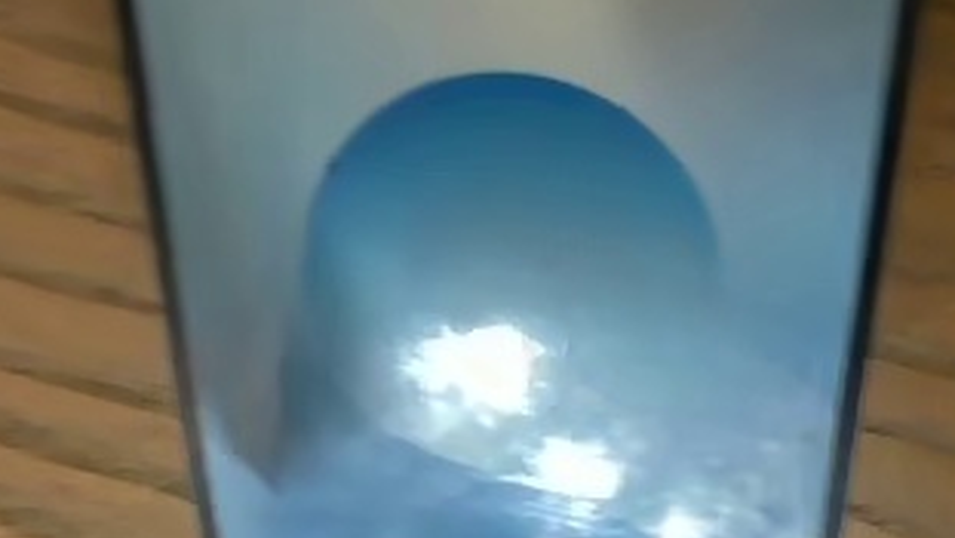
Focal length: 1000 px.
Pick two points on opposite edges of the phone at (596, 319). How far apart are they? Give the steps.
Actual size ≈ 7.7 cm
Edge pixels: (173, 319), (867, 319)
Size in pixels = 867 - 173 = 694 px
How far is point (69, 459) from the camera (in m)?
0.124
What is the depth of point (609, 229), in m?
0.100
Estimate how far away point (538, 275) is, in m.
0.103
